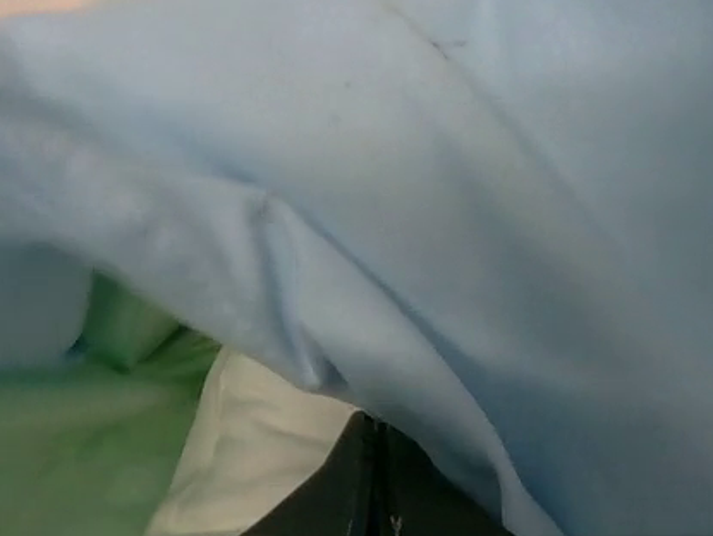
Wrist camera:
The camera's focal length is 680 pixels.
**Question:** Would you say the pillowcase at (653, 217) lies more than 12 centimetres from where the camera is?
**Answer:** Yes.

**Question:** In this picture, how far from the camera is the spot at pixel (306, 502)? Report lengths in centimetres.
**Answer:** Roughly 9.2 centimetres.

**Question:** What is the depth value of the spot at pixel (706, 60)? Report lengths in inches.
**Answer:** Approximately 6.7 inches.

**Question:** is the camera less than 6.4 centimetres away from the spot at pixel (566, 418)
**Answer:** No.

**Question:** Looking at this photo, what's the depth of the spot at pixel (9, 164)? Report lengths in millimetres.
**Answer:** 170 millimetres, roughly.

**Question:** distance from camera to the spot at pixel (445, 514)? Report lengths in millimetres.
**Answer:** Maybe 86 millimetres.

